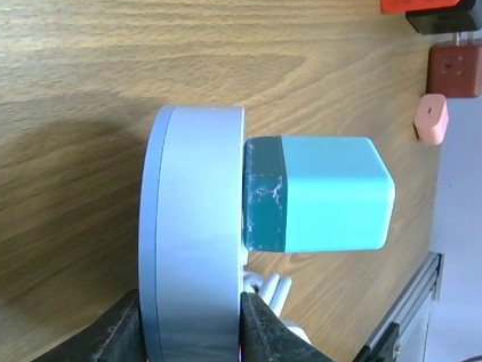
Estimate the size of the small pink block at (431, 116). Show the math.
Real size ≈ 5.6 cm
Edges: (431, 94), (431, 144)
Apparent size = 144 - 94 = 50 px
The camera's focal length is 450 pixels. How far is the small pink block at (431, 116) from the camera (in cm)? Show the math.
Depth = focal length * real size / apparent size = 450 * 5.6 / 50 = 50.4 cm
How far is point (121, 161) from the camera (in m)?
0.185
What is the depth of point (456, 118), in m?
0.647
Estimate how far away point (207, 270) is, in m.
0.118
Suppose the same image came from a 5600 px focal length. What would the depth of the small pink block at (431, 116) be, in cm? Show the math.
Depth = focal length * real size / apparent size = 5600 * 5.6 / 50 = 627.2 cm
